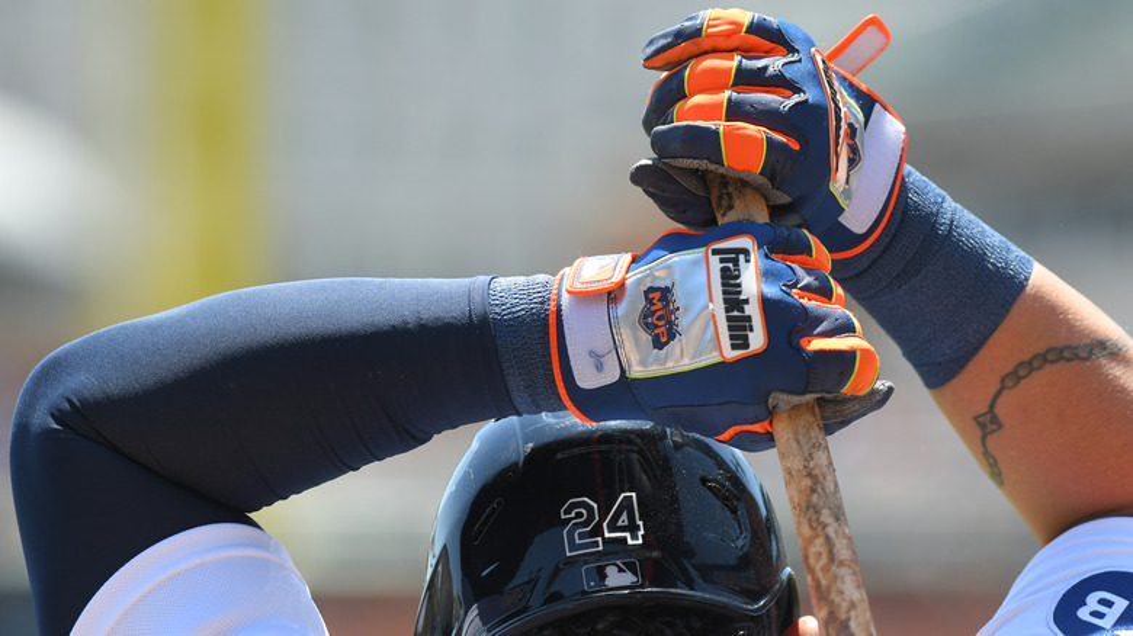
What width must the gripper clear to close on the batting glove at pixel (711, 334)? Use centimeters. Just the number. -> 10.2
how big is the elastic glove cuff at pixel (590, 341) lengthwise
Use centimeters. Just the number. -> 8.1
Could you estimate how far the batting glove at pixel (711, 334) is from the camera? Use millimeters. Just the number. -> 854
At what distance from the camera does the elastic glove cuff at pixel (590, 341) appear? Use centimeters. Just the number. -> 87.6
